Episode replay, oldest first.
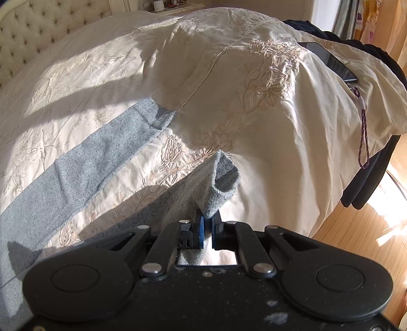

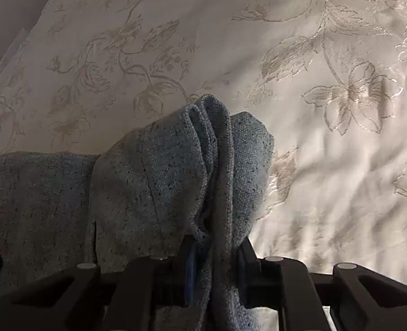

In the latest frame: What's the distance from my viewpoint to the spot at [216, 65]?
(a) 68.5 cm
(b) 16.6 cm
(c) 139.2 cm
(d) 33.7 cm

d

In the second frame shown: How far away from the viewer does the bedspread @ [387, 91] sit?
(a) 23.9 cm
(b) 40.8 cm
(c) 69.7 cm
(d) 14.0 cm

a

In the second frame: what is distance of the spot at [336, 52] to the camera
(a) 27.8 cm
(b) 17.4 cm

a

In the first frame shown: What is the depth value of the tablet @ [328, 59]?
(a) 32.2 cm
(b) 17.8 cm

a

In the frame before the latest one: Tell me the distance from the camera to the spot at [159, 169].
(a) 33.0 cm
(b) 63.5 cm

a

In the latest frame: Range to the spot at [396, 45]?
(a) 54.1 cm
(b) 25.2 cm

b

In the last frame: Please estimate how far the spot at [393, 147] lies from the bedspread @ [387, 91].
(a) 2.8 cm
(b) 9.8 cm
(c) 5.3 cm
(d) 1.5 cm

c

